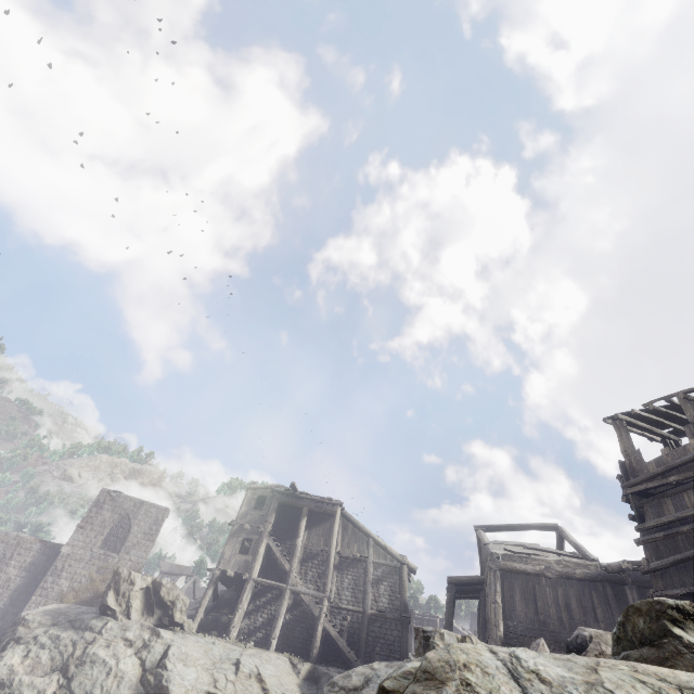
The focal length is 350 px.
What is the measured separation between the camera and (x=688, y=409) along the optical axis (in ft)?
37.8

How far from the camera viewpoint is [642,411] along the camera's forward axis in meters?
13.3

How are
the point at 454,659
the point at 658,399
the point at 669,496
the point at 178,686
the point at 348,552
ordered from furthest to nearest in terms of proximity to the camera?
1. the point at 348,552
2. the point at 178,686
3. the point at 658,399
4. the point at 669,496
5. the point at 454,659

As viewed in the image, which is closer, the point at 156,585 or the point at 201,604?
the point at 156,585

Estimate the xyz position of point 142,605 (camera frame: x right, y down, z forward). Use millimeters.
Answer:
(-10014, 12670, 17000)

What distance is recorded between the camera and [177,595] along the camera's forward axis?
682 inches

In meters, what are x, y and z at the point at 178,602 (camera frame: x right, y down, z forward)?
(-8.34, 12.63, 17.16)

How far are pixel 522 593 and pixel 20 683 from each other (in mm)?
21667

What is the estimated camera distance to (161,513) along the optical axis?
1225 inches

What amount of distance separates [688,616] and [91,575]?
36.2m

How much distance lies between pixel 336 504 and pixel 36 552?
24.2 meters

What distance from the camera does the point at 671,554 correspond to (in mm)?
10523

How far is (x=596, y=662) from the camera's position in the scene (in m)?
2.35

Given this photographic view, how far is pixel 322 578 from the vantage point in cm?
2338

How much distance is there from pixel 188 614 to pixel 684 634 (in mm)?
25914

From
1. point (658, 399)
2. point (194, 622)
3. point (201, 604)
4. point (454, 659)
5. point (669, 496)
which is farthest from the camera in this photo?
point (201, 604)

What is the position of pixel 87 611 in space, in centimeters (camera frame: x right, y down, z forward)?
(-1316, 1338, 1758)

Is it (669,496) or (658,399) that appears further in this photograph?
(658,399)

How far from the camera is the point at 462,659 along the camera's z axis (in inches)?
95.0

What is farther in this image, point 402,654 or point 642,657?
point 402,654

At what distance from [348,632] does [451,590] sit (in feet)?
22.5

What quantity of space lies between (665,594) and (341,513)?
19527mm

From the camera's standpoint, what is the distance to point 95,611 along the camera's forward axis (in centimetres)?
1766
